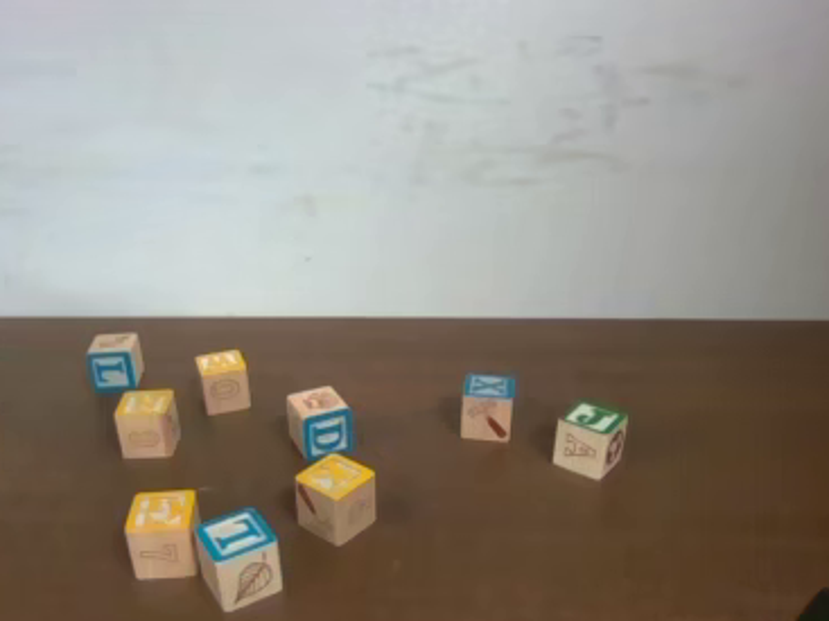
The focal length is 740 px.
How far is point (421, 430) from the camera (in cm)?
47.3
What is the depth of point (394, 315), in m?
0.634
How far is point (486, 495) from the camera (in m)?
0.410
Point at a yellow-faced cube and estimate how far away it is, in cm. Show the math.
Pixel: (333, 484)
Edges: (336, 455), (336, 543)
Size in pixels = 543 - 455 = 88 px
Real size ≈ 4.5 cm
Distance from the camera = focal length * real size / size in pixels = 740 * 4.5 / 88 = 37.8 cm
